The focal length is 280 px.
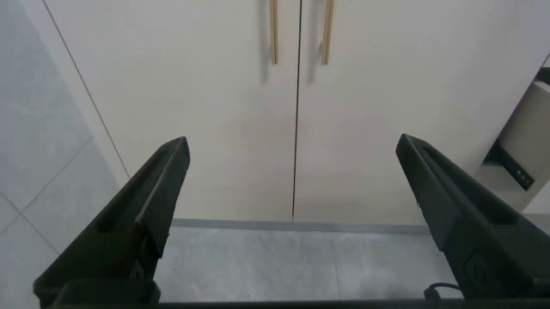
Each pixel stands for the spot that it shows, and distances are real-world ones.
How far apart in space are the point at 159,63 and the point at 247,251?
23.02 inches

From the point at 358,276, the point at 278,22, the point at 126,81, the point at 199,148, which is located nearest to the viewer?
the point at 278,22

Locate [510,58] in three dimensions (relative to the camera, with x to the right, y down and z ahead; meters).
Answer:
(0.409, -0.170, 0.470)

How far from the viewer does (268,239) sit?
0.87 m

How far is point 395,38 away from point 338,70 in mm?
103

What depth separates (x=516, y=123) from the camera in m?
0.54

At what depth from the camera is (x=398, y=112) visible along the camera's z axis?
54.5 centimetres

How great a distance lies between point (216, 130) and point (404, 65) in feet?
1.22

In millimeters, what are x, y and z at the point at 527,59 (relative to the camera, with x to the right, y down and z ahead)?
(437, -168, 470)

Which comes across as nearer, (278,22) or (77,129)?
(278,22)

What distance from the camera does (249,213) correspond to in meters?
0.76

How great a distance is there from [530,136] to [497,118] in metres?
0.07

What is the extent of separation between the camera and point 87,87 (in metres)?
0.52

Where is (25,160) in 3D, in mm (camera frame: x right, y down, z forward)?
(-395, 3, 445)

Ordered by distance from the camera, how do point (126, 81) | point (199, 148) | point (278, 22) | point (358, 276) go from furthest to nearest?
point (358, 276), point (199, 148), point (126, 81), point (278, 22)

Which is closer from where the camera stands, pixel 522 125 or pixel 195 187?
pixel 522 125

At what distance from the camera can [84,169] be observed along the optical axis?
57.4cm

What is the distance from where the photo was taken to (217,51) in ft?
1.55

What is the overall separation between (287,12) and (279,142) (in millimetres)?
254

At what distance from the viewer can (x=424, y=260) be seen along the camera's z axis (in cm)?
80.0

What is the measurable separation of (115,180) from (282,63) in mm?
501

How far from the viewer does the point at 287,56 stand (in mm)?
476

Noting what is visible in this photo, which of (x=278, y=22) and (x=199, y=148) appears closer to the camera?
(x=278, y=22)
